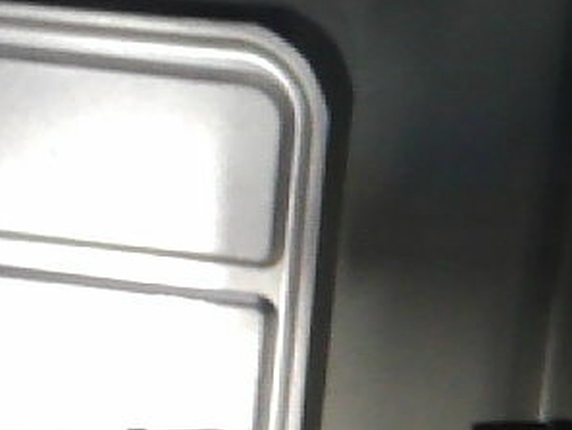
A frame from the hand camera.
Using depth, how far is the spot at <532, 328> from the spot at <482, 207> in centimetres? Number only.
2.6

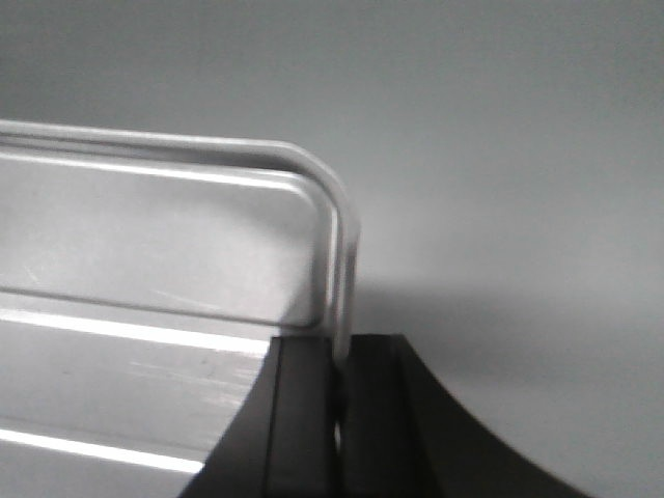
Using depth, how far is the spot at <191, 379> from the spot at <83, 211> in centimetres? Number only.
5.7

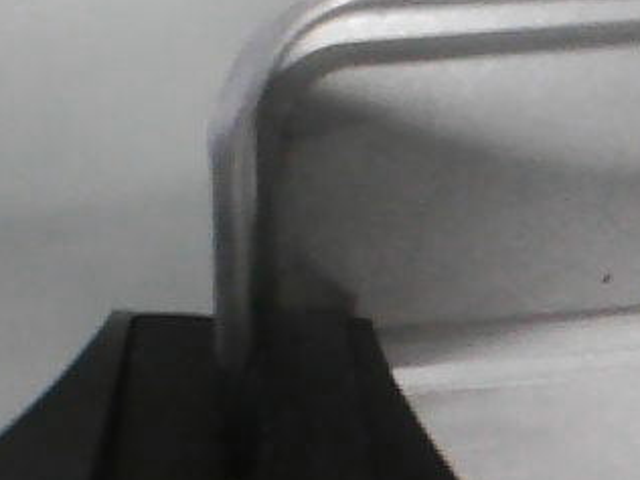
Using depth, how far is the spot at <418, 140> from the spot at <634, 466> in centimetres? Number only.
7.6

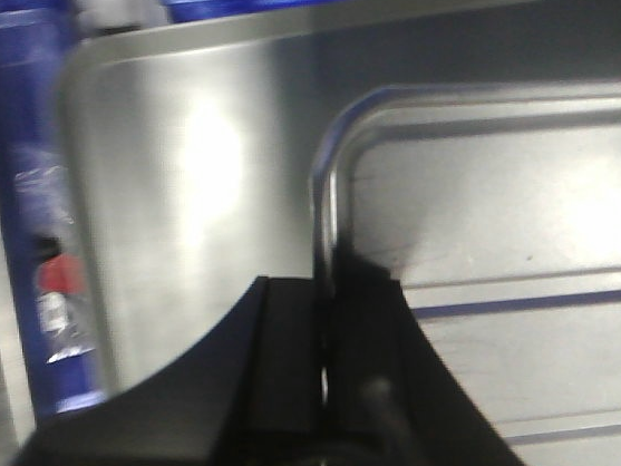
Using depth, how far is the spot at <146, 195> from the spot at <539, 186> in centimetres? Number only.
21.0

